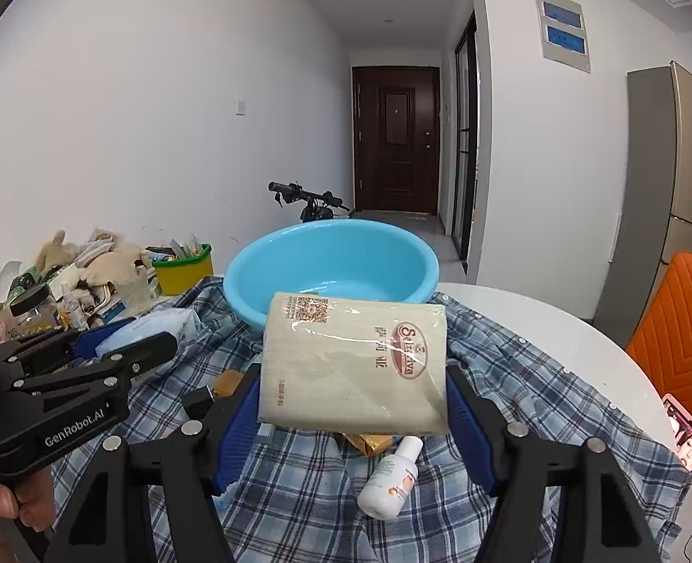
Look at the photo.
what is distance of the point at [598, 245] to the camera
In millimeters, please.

1192 mm.

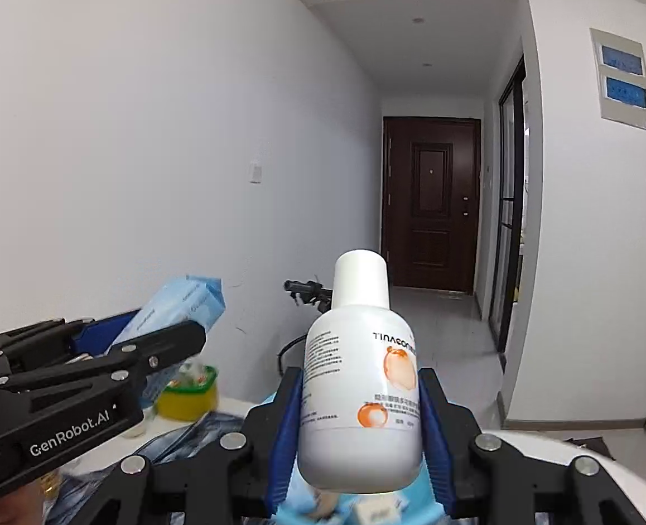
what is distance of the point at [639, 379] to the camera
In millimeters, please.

1086 mm.

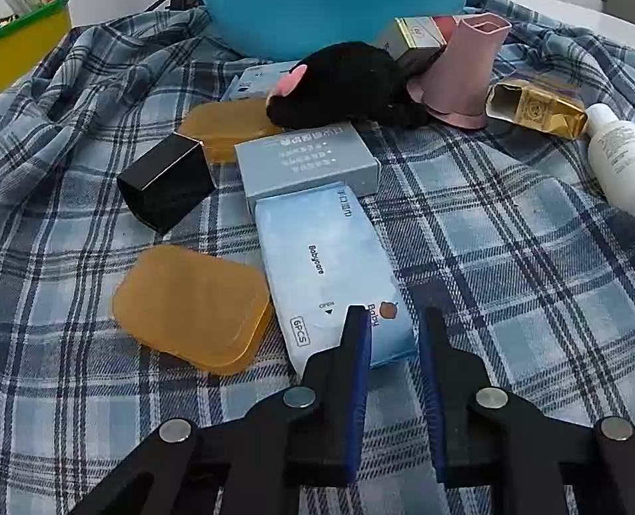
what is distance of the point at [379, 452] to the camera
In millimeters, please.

120 mm.

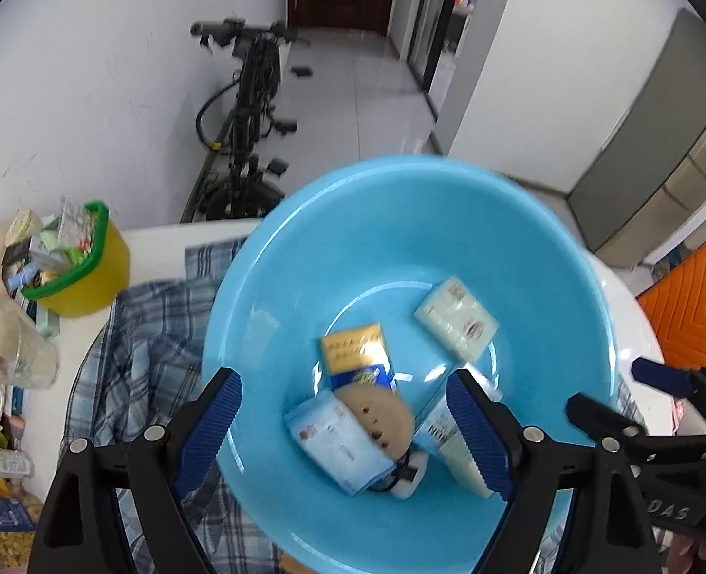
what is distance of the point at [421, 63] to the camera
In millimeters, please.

1919 mm.

